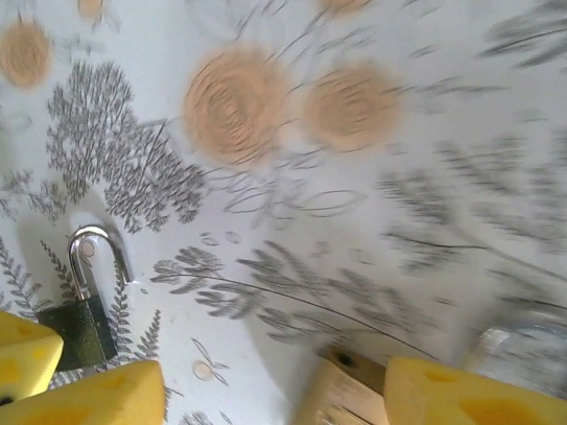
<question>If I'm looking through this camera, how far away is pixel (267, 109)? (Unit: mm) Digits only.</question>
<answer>144</answer>
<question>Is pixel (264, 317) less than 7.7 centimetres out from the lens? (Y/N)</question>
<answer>N</answer>
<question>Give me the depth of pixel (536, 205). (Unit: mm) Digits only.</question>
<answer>120</answer>
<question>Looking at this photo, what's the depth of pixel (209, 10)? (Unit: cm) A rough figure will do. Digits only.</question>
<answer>15</answer>
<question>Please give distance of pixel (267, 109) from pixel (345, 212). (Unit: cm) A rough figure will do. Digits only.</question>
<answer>5</answer>
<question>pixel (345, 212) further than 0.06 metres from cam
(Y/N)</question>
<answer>Y</answer>
